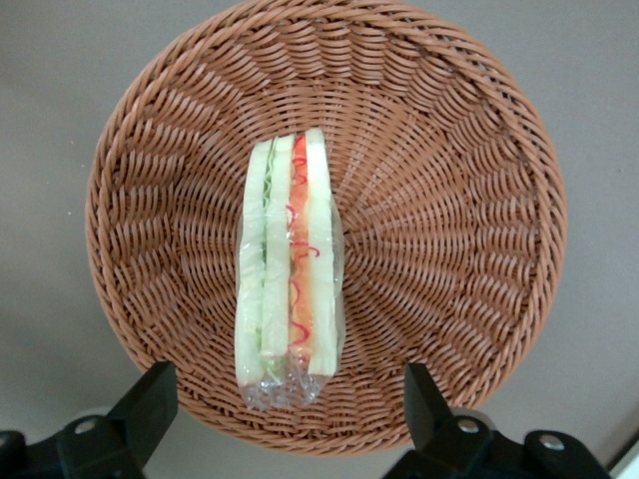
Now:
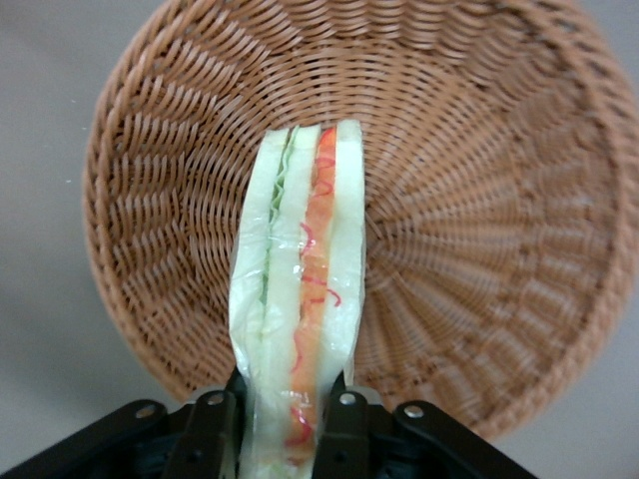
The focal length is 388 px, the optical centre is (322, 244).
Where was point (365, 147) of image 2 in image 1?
[331, 165]
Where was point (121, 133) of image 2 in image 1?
[118, 169]
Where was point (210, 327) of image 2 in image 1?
[203, 336]
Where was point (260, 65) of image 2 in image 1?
[235, 104]
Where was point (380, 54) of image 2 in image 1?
[337, 90]
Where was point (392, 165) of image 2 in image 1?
[354, 183]
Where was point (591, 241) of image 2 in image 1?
[524, 238]
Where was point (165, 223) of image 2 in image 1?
[158, 244]
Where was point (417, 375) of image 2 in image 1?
[392, 367]
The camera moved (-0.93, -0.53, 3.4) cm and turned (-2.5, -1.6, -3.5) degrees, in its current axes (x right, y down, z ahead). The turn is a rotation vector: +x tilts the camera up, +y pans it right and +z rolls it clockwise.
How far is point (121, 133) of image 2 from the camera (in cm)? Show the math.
In image 1: (118, 169)
Lens distortion: small
With the camera's turn undone = (118, 169) rotated by (2.5, 1.6, 3.5) degrees = (135, 140)
Disparity in x = 135 - 121 = 14 px
Pixels from centre = 135 - 322 = -187 px
Depth = (focal length * move right - pixels from centre * move ahead) / disparity = (388 * (-0.93) - (-187) * 3.4) / 14 = (-360.84 - (-635.8)) / 14 = 274.96 / 14 = 19.6 cm
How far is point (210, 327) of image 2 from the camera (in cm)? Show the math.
In image 1: (203, 336)
Lens distortion: small
With the camera's turn undone = (203, 336) rotated by (2.5, 1.6, 3.5) degrees = (211, 311)
Disparity in y = 311 - 327 = -16 px
Pixels from centre = 311 - 244 = 67 px
Depth = (focal length * move down - pixels from centre * move ahead) / disparity = (388 * (-0.53) - 67 * 3.4) / (-16) = (-205.64 - 227.8) / (-16) = -433.44 / (-16) = 27.1 cm
